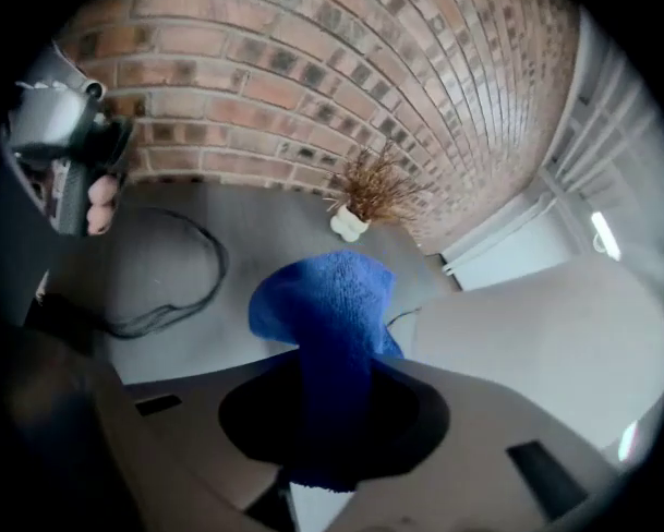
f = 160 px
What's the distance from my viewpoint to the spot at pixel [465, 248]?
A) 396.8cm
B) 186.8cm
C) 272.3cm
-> C
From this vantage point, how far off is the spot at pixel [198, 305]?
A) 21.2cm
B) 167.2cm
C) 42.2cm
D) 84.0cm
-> A
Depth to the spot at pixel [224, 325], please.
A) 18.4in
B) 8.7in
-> B
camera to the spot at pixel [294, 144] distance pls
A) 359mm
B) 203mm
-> A
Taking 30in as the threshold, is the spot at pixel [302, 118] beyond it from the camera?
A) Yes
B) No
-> B
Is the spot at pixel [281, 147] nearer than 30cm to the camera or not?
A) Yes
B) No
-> B
